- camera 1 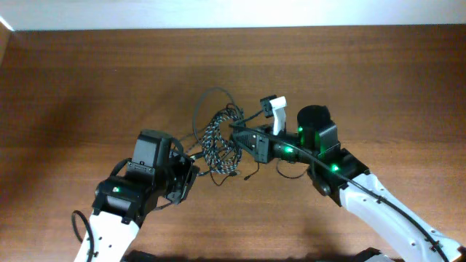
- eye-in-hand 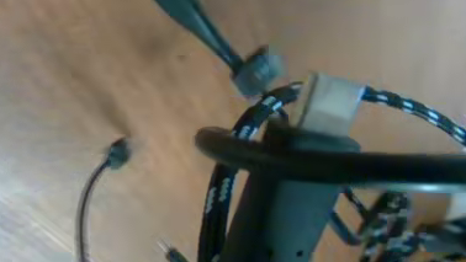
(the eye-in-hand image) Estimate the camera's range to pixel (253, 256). Roughly 76 millimeters
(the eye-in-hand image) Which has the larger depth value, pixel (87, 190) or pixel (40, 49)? Pixel (87, 190)
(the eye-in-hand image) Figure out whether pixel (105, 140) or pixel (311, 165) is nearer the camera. Pixel (311, 165)
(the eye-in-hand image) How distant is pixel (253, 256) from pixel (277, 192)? Roughly 14 millimeters
